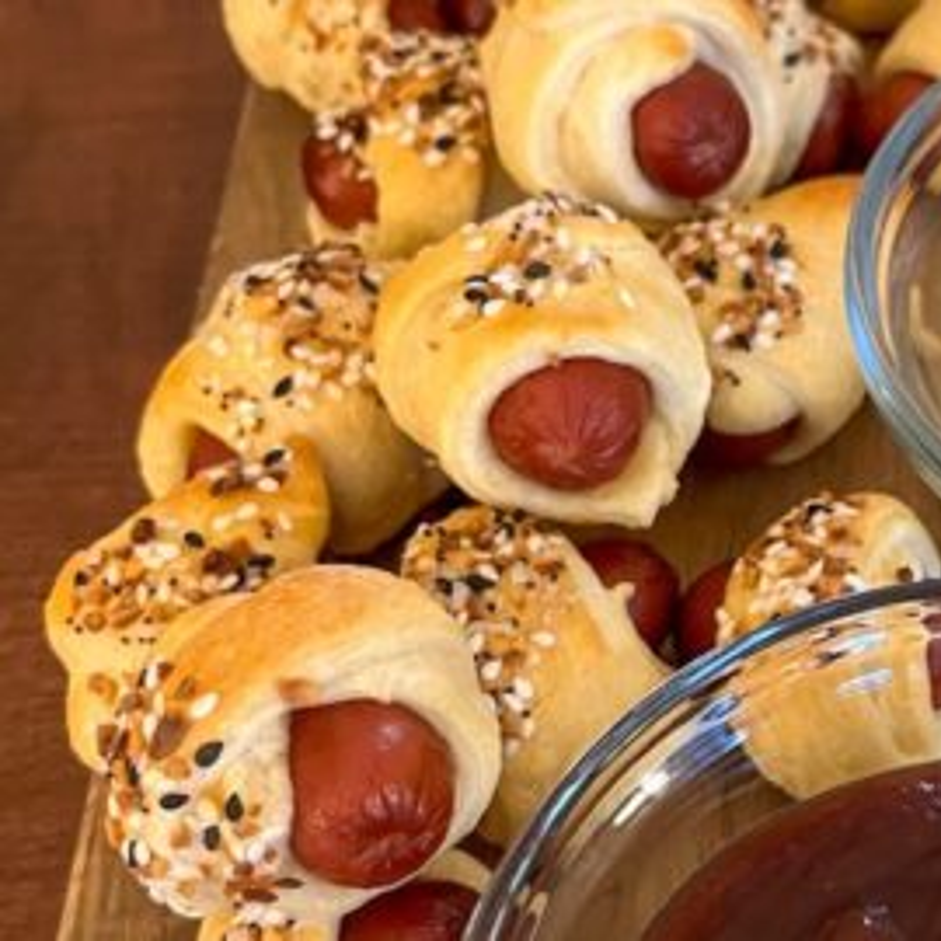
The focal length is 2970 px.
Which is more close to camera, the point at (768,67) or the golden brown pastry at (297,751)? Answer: The golden brown pastry at (297,751).
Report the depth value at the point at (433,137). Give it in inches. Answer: 15.2 in.
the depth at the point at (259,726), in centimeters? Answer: 31.1 cm.
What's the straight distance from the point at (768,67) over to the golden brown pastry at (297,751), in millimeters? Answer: 115 mm.
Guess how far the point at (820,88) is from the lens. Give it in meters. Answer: 0.398 m.
